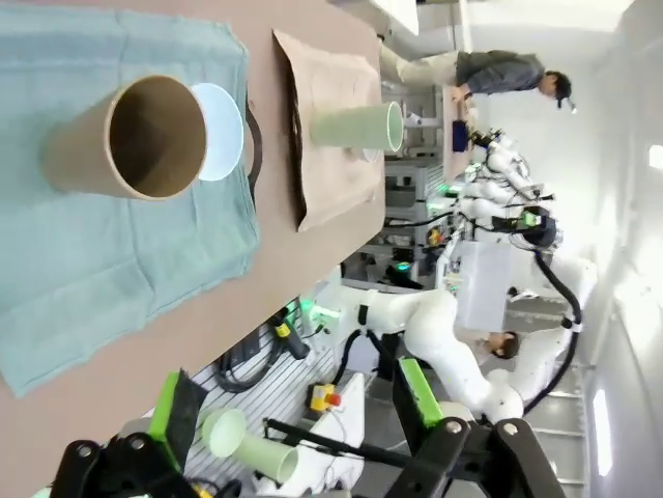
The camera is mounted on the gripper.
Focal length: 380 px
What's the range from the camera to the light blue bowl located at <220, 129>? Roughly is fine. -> 0.4 m
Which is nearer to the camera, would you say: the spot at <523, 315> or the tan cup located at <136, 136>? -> the tan cup located at <136, 136>
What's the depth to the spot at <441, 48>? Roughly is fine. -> 3.3 m
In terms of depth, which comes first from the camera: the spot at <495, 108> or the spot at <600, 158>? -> the spot at <600, 158>
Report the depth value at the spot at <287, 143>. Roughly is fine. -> 0.6 m
